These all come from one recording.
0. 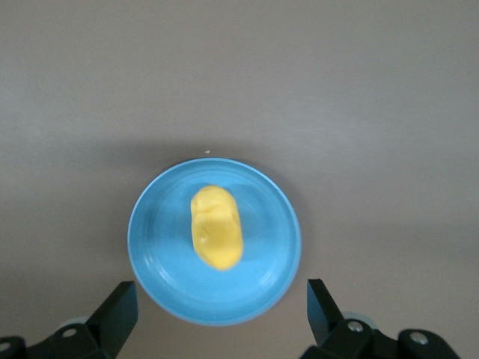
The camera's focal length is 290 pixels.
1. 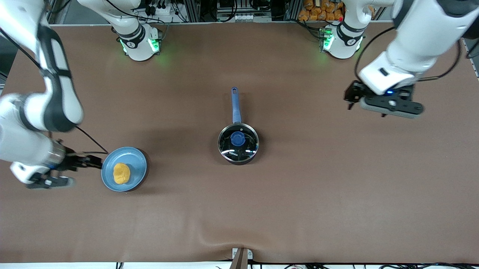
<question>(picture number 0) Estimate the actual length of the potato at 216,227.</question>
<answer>9.4 cm</answer>
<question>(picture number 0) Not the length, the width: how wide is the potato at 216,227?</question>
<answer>5.2 cm</answer>
